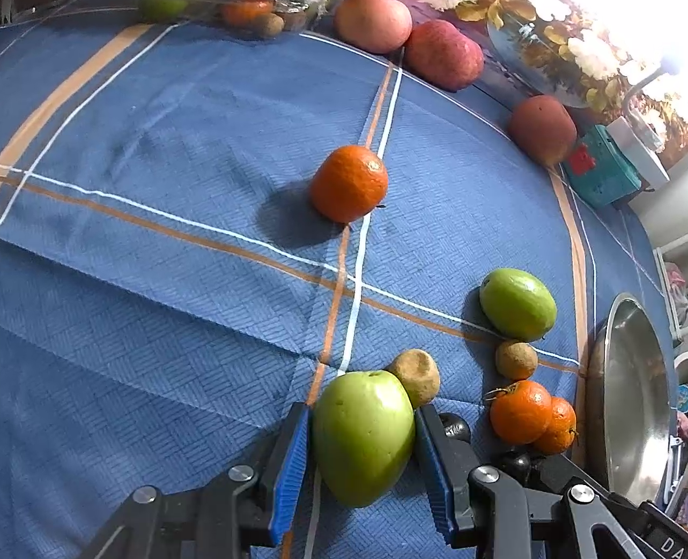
Seen from the camera, the point at <404, 188> lies at a depth of 19.5 cm.
The z-distance from the camera to the point at <503, 490> is 5.9 cm.
Along the camera's viewing axis, the point at <172, 350> is 11.5 cm out.
Of the point at <150, 307> and the point at <478, 292>, the one sitting further away is the point at <478, 292>.
Along the camera's viewing axis, the point at <536, 422> is 13.5 cm out.
Judging by eye, the point at <127, 237> is 12.4 cm from the camera.
